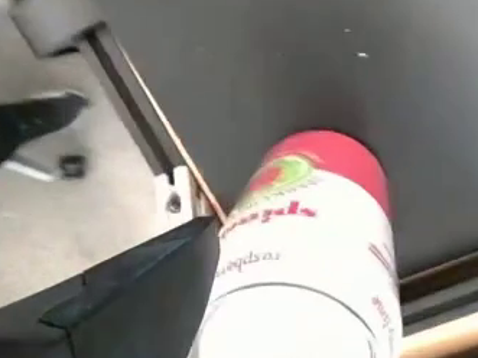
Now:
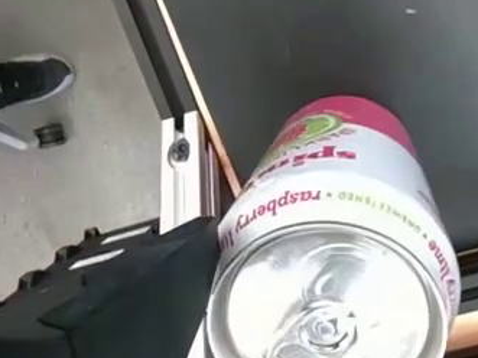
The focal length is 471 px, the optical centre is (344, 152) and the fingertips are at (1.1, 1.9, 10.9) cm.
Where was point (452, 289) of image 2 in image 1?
[392, 335]
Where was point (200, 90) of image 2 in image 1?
[184, 148]
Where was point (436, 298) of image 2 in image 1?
[371, 345]
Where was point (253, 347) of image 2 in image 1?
out of view
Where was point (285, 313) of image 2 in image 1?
[248, 353]
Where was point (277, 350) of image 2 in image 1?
out of view
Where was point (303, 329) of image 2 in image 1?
out of view
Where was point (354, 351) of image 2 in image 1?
out of view
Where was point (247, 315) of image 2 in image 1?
[217, 354]
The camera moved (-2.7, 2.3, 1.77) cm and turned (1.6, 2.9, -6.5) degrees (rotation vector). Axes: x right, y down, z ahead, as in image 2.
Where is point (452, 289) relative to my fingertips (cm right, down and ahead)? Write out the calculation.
Same point in image 1: (392, 335)
Lens distortion: small
Corrected for the turn = (392, 335) rotated by (-1.6, -2.9, 6.5) degrees = (347, 353)
Parallax in x = 347 - 452 = -105 px
Pixels from centre = 347 - 344 = 3 px
Depth = (focal length * move right - pixels from centre * move ahead) / parallax = (471 * (-2.7) - 3 * 1.77) / (-105) = (-1271.7 - 5.31) / (-105) = -1277.01 / (-105) = 12.2 cm
Right of the camera = (x - centre x) * depth / focal length = (452 - 344) * 12.2 / 471 = 2.8 cm
Down from the camera = (y - centre y) * depth / focal length = (289 - 152) * 12.2 / 471 = 3.5 cm
From the fingertips = (right, down, depth) - fingertips = (2.8, 3.5, 12.2) - (1.1, 1.9, 10.9) = (1.7, 1.6, 1.3) cm
Between the fingers? no
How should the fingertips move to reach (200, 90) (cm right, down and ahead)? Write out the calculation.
Same point in image 1: (184, 148)
Lens distortion: small
Corrected for the turn = (184, 148) rotated by (-1.6, -2.9, 6.5) degrees = (158, 141)
Parallax in y = 141 - 90 = 51 px
Pixels from centre = 141 - 152 = -11 px
Depth = (focal length * move down - pixels from centre * move ahead) / parallax = (471 * 2.3 - (-11) * 1.77) / 51 = (1083.3 - (-19.47)) / 51 = 1102.77 / 51 = 21.6 cm
Right of the camera = (x - centre x) * depth / focal length = (200 - 344) * 21.6 / 471 = -6.6 cm
Down from the camera = (y - centre y) * depth / focal length = (90 - 152) * 21.6 / 471 = -2.8 cm
From the fingertips = (right, down, depth) - fingertips = (-6.6, -2.8, 21.6) - (1.1, 1.9, 10.9) = (-7.7, -4.7, 10.7) cm
Between the fingers? no
